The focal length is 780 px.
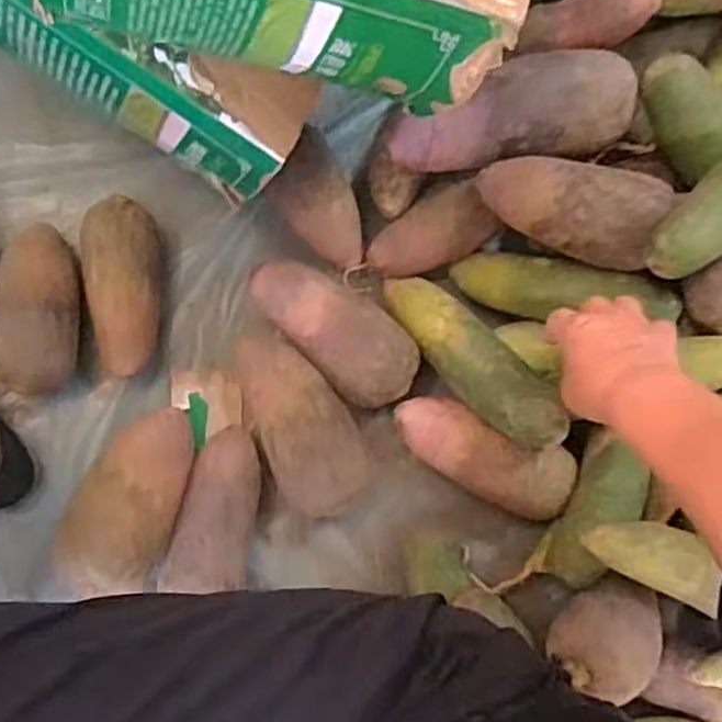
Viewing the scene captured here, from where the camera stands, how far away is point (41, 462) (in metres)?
0.68

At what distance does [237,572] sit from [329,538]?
0.11 meters

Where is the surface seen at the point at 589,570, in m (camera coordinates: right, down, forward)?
(0.185, 0.173, 0.638)

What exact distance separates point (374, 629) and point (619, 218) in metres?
0.40

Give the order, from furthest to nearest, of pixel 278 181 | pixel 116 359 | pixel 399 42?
pixel 278 181 > pixel 116 359 > pixel 399 42

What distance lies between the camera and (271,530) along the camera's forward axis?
0.70 meters

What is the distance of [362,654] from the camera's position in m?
0.36

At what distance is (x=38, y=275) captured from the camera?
2.073 feet

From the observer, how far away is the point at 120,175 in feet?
2.35

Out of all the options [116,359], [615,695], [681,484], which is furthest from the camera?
[116,359]

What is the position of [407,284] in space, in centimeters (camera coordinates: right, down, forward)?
(4.0, -6.7, 72.4)

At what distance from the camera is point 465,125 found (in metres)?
0.66

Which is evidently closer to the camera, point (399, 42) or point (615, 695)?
point (399, 42)

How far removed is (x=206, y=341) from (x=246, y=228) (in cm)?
11.1

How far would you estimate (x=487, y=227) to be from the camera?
70.2 centimetres

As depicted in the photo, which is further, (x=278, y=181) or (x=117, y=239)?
(x=278, y=181)

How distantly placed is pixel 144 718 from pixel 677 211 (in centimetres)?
52.1

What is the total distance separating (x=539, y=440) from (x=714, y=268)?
0.19 m

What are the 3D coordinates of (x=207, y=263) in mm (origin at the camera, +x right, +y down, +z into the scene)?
(-145, -88, 727)

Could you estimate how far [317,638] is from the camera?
361 mm

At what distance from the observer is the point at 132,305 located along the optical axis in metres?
0.65

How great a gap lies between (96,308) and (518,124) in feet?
1.26

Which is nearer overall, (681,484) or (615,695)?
(681,484)
